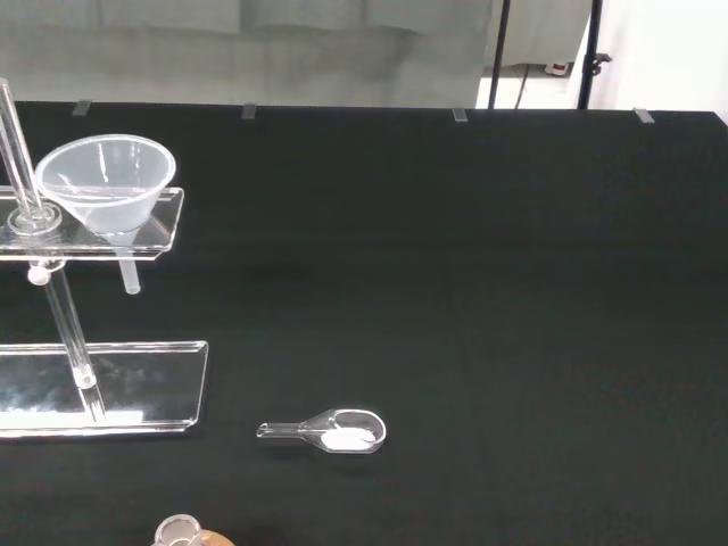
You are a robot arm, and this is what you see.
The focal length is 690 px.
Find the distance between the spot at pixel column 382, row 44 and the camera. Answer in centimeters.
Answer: about 129.4 centimeters
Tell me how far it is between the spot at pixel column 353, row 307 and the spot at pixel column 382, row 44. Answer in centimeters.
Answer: about 75.0 centimeters
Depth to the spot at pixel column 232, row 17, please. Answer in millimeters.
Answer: about 1243 millimeters
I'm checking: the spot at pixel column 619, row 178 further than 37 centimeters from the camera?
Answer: yes
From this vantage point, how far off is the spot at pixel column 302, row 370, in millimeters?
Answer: about 636 millimeters
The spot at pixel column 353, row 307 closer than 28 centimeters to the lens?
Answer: no
